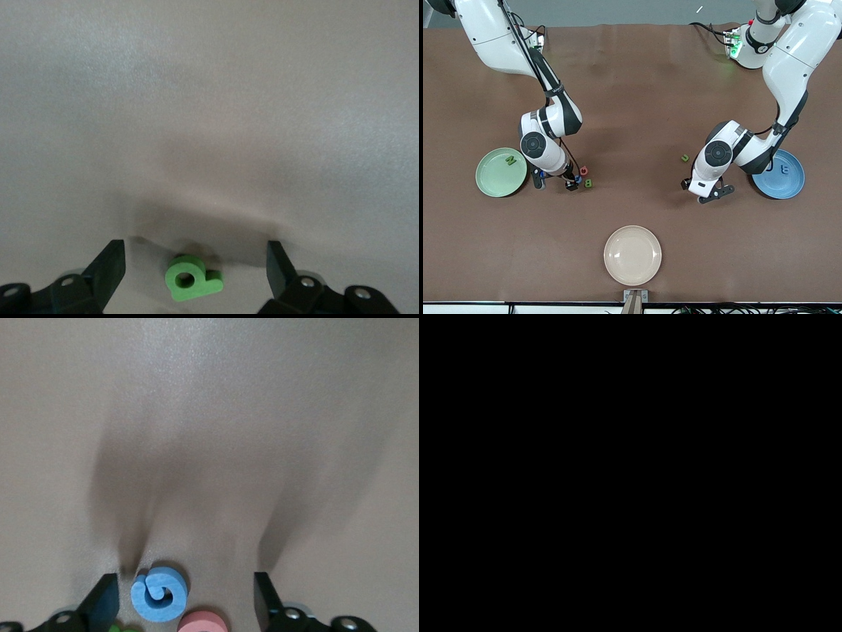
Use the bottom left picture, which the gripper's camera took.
the blue letter at (159, 594) camera depth: 15.6 cm
depth of the spot at pixel (358, 580): 16.5 cm
larger camera distance the spot at pixel (179, 618) or the spot at pixel (276, 397): The spot at pixel (179, 618)
measured depth of the spot at pixel (408, 497): 15.6 cm
the spot at pixel (88, 511) camera distance: 15.2 cm
range the spot at pixel (179, 618) to the spot at pixel (276, 397): 14.1 cm
the blue letter at (159, 594) → the spot at pixel (88, 511) length: 6.2 cm
distance camera to the spot at pixel (300, 430): 14.7 cm
